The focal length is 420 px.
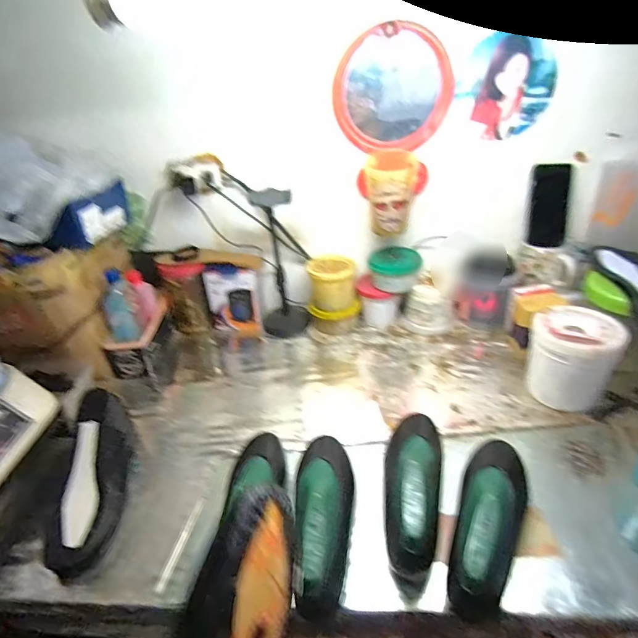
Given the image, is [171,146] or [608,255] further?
[171,146]

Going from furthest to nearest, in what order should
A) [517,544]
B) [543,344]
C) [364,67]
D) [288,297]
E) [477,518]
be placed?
[288,297], [364,67], [543,344], [517,544], [477,518]

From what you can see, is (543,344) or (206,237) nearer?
(543,344)

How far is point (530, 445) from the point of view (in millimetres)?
649

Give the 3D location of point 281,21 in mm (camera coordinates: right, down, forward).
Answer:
(-84, -654, 934)

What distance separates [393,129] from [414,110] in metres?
0.05

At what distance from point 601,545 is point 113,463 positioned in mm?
657

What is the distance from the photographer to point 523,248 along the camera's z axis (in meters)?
0.88

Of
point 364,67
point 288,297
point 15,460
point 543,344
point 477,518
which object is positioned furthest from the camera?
point 288,297

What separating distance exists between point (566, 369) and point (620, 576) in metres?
0.28

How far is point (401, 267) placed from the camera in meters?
0.88

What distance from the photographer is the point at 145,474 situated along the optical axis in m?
0.68

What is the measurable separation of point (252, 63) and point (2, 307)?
2.348ft

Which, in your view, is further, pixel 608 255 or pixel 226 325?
pixel 226 325

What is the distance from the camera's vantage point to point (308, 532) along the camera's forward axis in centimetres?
46.0

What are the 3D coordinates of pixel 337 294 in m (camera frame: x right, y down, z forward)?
(0.039, -0.051, 0.888)

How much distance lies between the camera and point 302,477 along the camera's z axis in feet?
1.86

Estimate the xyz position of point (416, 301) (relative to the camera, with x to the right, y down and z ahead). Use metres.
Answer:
(0.208, -0.038, 0.909)

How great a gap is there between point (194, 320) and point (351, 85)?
2.000ft

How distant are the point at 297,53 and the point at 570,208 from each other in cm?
68.3

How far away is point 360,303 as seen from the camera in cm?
94.7

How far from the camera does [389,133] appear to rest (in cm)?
81.7

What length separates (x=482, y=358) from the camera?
82.7cm
